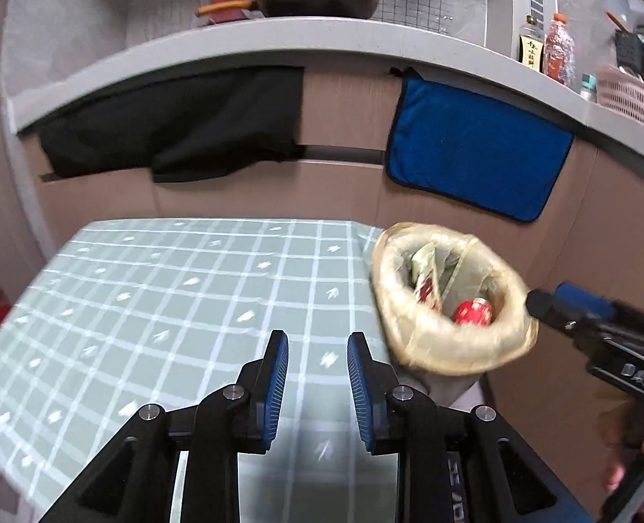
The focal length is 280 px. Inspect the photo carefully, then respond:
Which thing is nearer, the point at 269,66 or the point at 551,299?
the point at 551,299

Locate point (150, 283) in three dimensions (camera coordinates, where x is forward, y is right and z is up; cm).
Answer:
(34.5, -24.3, -3.0)

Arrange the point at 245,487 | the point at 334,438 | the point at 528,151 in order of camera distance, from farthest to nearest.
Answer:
the point at 528,151 → the point at 334,438 → the point at 245,487

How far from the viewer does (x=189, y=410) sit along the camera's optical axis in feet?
0.24

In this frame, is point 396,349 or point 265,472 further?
point 396,349

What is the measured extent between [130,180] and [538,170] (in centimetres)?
81.3

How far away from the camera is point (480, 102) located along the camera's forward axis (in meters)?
0.35

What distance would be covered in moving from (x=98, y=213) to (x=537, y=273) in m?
1.05

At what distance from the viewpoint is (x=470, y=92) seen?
344 mm

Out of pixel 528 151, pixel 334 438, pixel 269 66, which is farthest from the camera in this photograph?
pixel 528 151

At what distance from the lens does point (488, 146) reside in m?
0.39

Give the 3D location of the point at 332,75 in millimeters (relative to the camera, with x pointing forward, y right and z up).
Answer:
(356, 17, 281)

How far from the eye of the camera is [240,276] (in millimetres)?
370

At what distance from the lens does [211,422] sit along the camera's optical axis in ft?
0.21

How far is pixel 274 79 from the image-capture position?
13.92 inches

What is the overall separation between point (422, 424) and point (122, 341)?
0.33 meters

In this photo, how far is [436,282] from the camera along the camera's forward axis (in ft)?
1.44

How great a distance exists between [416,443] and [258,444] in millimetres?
42

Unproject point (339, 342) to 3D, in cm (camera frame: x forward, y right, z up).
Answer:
(29.2, 1.9, -8.7)

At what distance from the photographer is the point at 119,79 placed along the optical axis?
317 millimetres

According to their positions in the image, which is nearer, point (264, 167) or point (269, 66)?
point (269, 66)

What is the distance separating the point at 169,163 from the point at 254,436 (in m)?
0.50

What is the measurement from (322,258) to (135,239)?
1.124 feet
